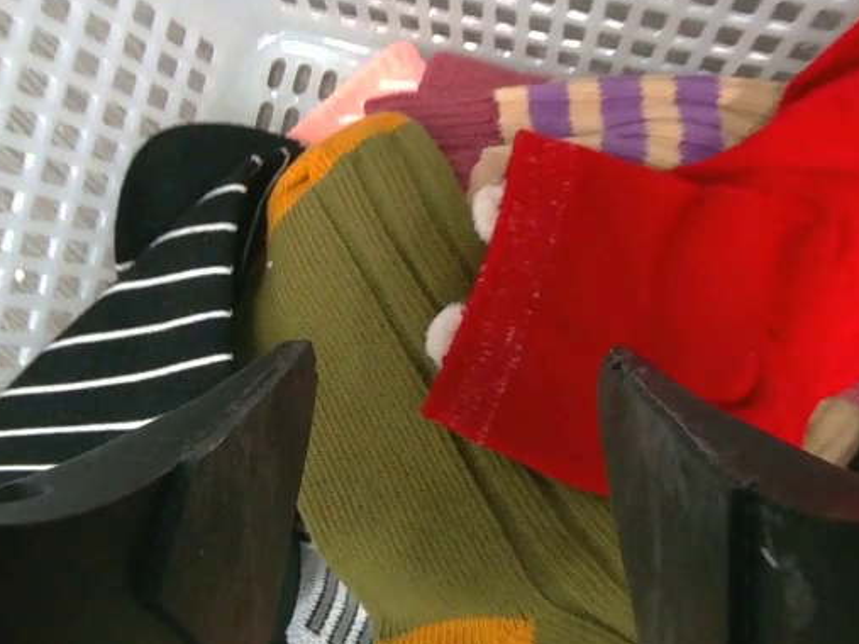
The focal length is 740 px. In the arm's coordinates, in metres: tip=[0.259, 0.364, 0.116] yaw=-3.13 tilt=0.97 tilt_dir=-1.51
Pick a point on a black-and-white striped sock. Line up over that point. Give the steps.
Black-and-white striped sock: pixel (143, 353)
Spot straight below the gripper: (456, 357)
Offset right in the image: about -0.082 m
Offset up in the image: about 0.000 m
Image right, in the arm's axes = (cos(yaw), sin(yaw)) = (cos(-3.13), sin(-3.13)) = (-1.000, -0.012)
Image up, in the arm's axes = (-sin(yaw), cos(yaw)) = (0.012, -1.000)
Move = offset right * image right + offset up * image up = -0.082 * (-1.000, -0.012) + 0.000 * (0.012, -1.000) = (0.082, 0.001) m
New position = tip + move = (0.259, 0.364) + (0.082, 0.001) = (0.341, 0.365) m
Length of the move = sqrt(0.082^2 + 0.001^2) = 0.082 m
Lined up to begin with (within 0.02 m)? 0.082 >= 0.02, so no
